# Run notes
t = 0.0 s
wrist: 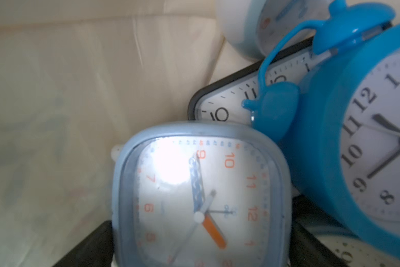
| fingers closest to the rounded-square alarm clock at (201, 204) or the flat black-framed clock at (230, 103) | The rounded-square alarm clock. |
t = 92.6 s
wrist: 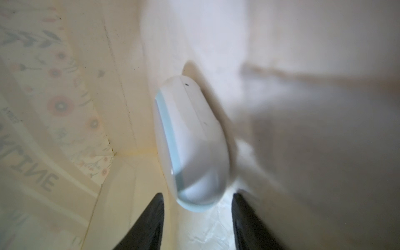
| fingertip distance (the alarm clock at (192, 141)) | 4.5 cm. |
